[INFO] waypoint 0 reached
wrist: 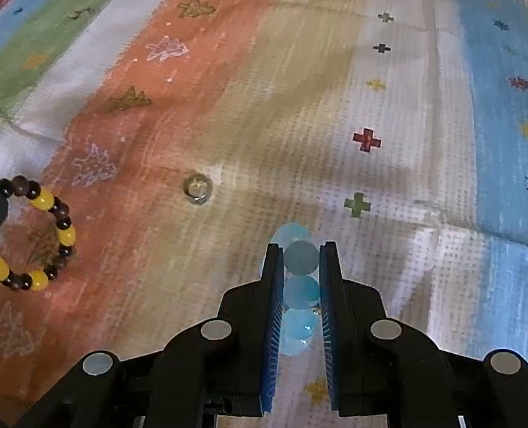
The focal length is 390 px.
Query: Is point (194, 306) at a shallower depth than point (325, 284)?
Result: No.
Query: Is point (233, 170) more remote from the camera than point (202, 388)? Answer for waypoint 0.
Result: Yes.
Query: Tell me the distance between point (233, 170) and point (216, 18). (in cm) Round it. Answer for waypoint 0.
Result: Roughly 18 cm.
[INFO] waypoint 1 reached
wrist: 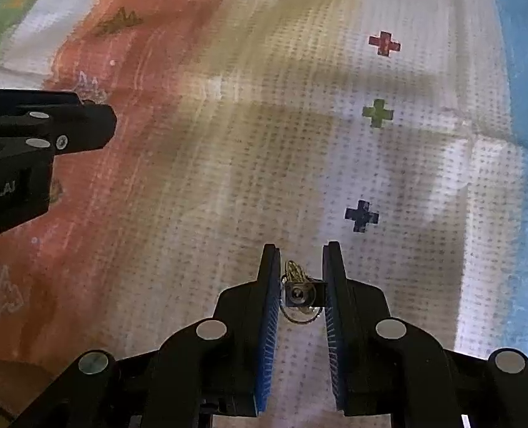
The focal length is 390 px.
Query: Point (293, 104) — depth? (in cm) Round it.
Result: Roughly 20 cm.
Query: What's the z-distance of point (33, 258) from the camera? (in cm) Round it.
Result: Roughly 19 cm.
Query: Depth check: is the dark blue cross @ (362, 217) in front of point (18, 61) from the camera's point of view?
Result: Yes.
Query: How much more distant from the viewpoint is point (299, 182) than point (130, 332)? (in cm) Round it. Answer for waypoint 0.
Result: Roughly 4 cm.
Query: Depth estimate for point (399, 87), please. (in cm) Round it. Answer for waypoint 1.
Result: Roughly 19 cm.
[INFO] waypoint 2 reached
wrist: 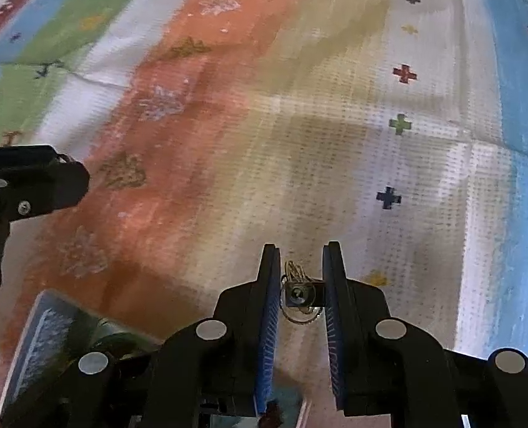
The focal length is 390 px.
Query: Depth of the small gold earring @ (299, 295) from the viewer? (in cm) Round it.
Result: Roughly 12 cm.
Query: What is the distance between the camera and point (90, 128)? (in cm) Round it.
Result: Roughly 28 cm.
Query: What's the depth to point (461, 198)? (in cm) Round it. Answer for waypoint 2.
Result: Roughly 22 cm.
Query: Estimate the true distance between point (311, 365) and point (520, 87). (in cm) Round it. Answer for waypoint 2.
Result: Roughly 27 cm.
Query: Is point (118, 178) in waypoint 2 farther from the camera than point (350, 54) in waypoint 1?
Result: Yes.
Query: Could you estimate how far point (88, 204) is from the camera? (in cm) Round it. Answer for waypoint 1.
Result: Roughly 20 cm.
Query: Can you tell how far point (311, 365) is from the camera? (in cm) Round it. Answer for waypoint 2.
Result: Roughly 20 cm.
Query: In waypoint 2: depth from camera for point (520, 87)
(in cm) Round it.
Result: Roughly 26 cm.
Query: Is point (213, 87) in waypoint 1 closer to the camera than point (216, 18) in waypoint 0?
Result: Yes.
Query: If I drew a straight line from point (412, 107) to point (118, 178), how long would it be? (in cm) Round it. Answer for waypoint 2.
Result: Roughly 22 cm.
